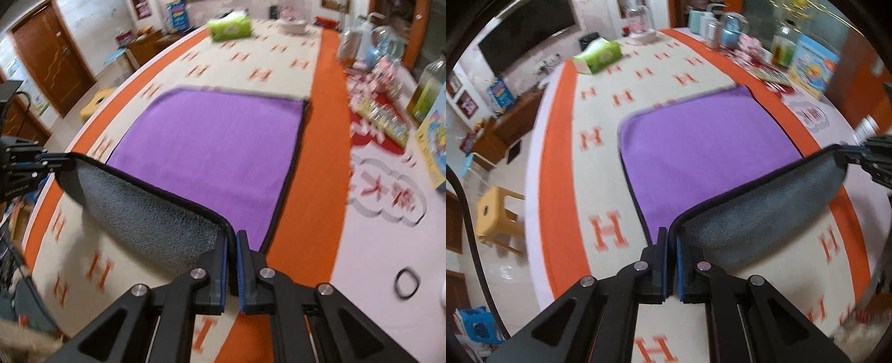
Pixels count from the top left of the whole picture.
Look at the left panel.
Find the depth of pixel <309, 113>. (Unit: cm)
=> 27.5 centimetres.
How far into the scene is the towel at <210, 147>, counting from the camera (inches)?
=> 10.4 inches.
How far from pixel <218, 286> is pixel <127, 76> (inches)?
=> 113.8 inches.
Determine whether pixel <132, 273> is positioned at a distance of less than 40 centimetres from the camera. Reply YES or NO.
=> YES.
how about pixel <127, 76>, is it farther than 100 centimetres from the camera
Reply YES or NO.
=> YES.
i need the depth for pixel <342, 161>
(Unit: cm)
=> 22.5 centimetres.
